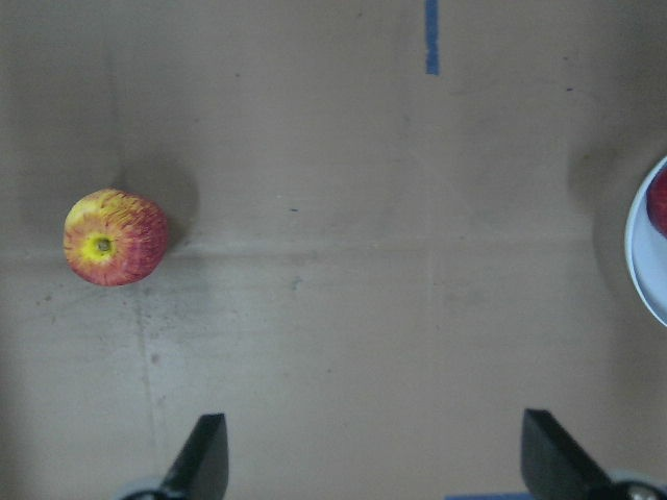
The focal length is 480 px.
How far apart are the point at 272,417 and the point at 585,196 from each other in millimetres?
324

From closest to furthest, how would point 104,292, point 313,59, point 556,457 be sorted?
point 556,457 < point 313,59 < point 104,292

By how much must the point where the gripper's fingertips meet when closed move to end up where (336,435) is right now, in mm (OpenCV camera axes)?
(-11, 106, 269)

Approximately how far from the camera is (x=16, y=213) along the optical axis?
0.39 meters

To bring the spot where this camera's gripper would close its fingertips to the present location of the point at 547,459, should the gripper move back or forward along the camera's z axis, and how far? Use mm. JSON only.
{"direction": "back", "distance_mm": 33}

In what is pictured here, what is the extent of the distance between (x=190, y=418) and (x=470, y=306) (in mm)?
262

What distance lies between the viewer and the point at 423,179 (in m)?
0.39

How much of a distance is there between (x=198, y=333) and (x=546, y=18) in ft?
1.24

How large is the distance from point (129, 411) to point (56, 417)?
0.210 feet

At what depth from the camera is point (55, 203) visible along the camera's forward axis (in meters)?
0.39

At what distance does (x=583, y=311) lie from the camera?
414 mm

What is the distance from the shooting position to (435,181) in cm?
39.2

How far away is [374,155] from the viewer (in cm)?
38.8

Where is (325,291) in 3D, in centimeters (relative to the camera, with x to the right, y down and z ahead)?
(-0.8, 3.3, 40.7)

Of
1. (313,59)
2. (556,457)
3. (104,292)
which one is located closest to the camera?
(556,457)

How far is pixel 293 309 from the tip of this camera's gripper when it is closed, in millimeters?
253

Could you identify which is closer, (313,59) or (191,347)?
(313,59)

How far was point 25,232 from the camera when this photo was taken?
39.5cm

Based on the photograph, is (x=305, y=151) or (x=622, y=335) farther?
(x=622, y=335)

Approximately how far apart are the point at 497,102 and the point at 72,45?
33.2 cm

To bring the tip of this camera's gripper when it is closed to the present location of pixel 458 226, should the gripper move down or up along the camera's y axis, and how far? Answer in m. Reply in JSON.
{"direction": "up", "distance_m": 0.079}

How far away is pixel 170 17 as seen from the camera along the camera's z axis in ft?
1.20

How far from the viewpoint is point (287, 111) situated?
0.38 meters

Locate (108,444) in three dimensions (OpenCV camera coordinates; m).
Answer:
(-0.200, 0.170, 0.426)

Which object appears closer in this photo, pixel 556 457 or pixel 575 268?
pixel 556 457

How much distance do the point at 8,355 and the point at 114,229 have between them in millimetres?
184

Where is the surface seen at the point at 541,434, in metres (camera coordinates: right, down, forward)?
(0.056, 0.049, 0.130)
